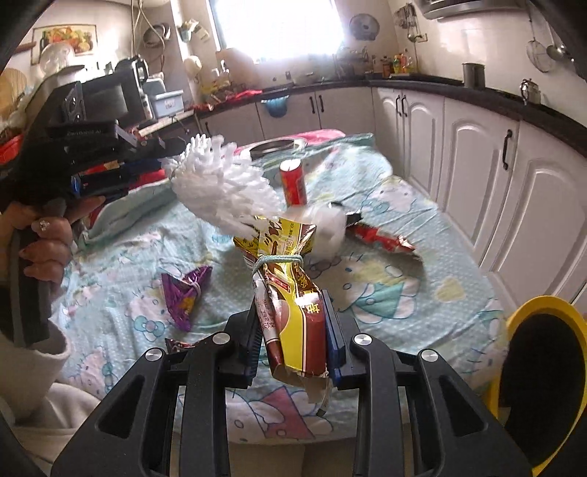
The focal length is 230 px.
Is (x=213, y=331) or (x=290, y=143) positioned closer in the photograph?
(x=213, y=331)

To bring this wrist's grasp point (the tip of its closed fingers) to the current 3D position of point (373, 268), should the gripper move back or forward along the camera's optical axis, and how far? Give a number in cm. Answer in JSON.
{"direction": "forward", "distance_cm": 10.1}

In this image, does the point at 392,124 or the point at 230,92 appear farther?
the point at 230,92

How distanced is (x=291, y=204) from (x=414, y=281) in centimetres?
17.1

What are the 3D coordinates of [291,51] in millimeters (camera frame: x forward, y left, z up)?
(1478, 5, 1695)

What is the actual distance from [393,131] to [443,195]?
607mm

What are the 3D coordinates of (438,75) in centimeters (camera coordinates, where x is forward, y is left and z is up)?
(106.5, -111.1, 125.0)

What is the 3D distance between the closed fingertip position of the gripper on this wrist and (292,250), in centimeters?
3.2

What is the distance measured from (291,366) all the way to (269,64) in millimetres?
2223

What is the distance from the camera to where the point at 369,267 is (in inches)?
9.13

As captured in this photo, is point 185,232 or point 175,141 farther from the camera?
point 185,232

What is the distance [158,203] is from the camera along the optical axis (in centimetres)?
46.1

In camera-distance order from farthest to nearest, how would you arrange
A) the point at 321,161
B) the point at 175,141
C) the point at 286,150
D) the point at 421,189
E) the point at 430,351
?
the point at 421,189 → the point at 286,150 → the point at 321,161 → the point at 175,141 → the point at 430,351

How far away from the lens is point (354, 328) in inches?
3.46

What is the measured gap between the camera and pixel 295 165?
0.253 metres

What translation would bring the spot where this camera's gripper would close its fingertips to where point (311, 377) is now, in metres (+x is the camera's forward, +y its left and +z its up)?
(-0.048, -0.007, -0.020)

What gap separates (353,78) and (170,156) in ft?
6.318

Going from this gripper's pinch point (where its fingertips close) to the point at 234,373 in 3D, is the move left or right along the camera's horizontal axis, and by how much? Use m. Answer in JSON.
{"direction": "left", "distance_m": 0.021}

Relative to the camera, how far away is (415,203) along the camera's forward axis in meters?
0.296

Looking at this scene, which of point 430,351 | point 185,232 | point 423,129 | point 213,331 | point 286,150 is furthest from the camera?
point 423,129

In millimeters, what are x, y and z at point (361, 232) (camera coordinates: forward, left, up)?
(262, -83, 10)

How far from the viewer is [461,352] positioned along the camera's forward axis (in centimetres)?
13.1

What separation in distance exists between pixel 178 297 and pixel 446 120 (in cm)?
103.2

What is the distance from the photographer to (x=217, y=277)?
0.255m

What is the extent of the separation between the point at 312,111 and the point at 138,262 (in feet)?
4.833

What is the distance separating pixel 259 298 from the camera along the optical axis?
103mm

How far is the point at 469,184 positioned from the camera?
0.636m
